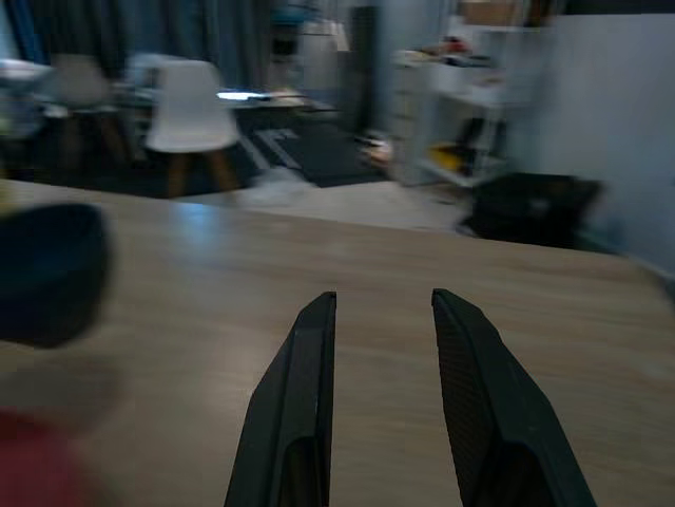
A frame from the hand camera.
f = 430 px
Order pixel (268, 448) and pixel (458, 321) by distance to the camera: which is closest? pixel (268, 448)
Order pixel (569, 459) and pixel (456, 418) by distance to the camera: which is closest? pixel (569, 459)
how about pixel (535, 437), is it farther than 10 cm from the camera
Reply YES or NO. NO
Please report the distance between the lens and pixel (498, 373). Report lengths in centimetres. 7.3
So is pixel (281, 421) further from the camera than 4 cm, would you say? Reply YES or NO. YES
